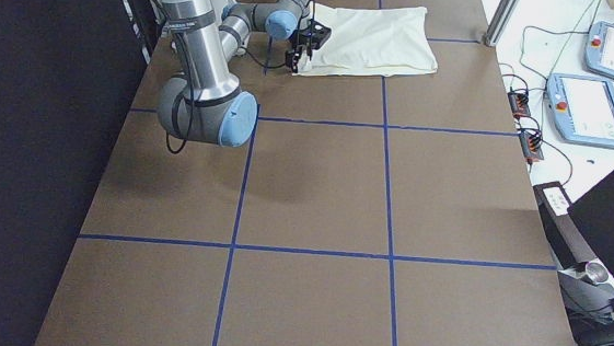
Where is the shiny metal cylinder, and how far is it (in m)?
(594, 272), 1.063 m
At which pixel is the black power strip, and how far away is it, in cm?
(531, 140), 128.2 cm
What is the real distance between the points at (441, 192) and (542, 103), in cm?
60.4
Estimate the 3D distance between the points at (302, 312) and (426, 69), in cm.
86.4
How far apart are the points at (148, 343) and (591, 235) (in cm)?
105.7
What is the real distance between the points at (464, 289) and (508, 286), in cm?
10.7
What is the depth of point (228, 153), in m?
1.18
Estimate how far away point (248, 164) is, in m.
1.16
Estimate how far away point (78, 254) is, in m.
1.01
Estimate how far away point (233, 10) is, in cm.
112.2
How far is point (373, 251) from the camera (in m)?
1.01
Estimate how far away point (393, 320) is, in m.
0.92
